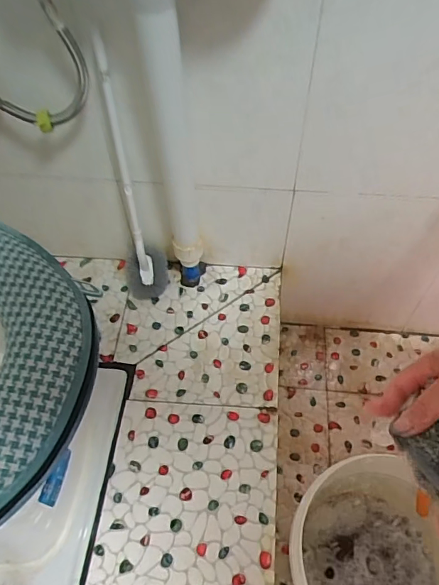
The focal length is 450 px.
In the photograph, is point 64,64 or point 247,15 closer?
point 247,15

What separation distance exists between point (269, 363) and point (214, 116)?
419 millimetres

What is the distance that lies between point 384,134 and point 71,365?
1.736ft

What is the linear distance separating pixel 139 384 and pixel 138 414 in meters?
0.058

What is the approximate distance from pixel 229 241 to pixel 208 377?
260 mm

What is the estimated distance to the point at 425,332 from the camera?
1.051 m

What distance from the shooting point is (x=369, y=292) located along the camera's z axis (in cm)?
96.3

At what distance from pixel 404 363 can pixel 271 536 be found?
21.43 inches

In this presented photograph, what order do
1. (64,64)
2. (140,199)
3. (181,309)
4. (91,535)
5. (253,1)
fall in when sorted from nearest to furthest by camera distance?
(253,1), (64,64), (91,535), (140,199), (181,309)

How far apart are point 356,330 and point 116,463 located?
0.628 m

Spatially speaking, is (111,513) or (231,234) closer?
(111,513)

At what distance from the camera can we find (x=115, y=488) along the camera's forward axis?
69.7 centimetres

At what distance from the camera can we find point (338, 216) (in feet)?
2.568

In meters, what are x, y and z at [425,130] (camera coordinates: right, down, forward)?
(0.289, -0.228, 0.635)

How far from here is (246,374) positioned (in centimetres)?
79.0

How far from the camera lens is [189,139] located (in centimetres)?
65.9

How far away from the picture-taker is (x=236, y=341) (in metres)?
0.831

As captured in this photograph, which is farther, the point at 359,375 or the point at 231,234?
the point at 359,375

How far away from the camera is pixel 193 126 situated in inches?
25.08

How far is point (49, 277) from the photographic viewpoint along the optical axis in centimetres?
43.7

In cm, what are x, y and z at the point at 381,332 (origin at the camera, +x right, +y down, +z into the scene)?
(38.1, 9.4, 106.1)

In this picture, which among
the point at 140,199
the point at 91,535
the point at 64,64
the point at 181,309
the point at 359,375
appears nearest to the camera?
the point at 64,64

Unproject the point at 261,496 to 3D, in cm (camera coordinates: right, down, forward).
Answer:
(6.2, 30.6, 67.6)
